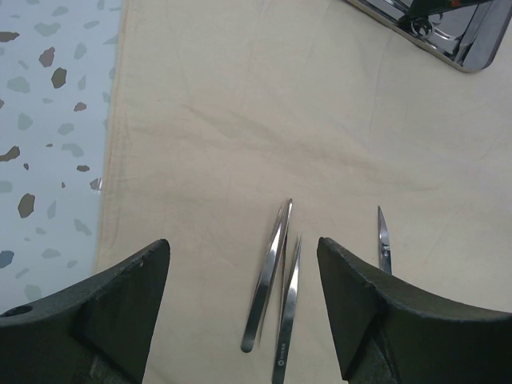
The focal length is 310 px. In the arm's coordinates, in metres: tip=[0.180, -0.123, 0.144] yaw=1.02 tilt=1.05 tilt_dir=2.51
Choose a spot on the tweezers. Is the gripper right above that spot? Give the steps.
Tweezers: at (278, 239)
Spot straight below the gripper: (229, 252)
Offset right in the image ≈ 0.043 m
Offset up in the image ≈ 0.011 m
Image right, in the arm's axes = (cos(yaw), sin(yaw)) = (cos(1.02), sin(1.02)) = (0.523, 0.852)
Image up, in the arm's axes = (-sin(yaw), cos(yaw)) = (-0.852, 0.523)
Move = offset right · image right + offset up · image up = 0.043 · (0.523, 0.852) + 0.011 · (-0.852, 0.523) = (0.013, 0.042) m
New position = tip + move = (0.180, -0.123) + (0.013, 0.042) = (0.193, -0.081) m
Length of the move = √(0.013² + 0.042²) = 0.044 m
Lined up (within 0.02 m)? 0.044 ≥ 0.02, so no
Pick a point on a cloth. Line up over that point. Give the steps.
Cloth: at (251, 104)
Spot straight below the gripper: (229, 252)
Offset right in the image ≈ 0.019 m
Offset up in the image ≈ 0.141 m
Image right, in the arm's axes = (cos(yaw), sin(yaw)) = (cos(1.02), sin(1.02)) = (0.523, 0.852)
Image up, in the arm's axes = (-sin(yaw), cos(yaw)) = (-0.852, 0.523)
Move = offset right · image right + offset up · image up = 0.019 · (0.523, 0.852) + 0.141 · (-0.852, 0.523) = (-0.110, 0.090) m
New position = tip + move = (0.180, -0.123) + (-0.110, 0.090) = (0.070, -0.033) m
Length of the move = √((-0.110)² + 0.090²) = 0.142 m
Already lined up (within 0.02 m)? 0.142 ≥ 0.02, so no
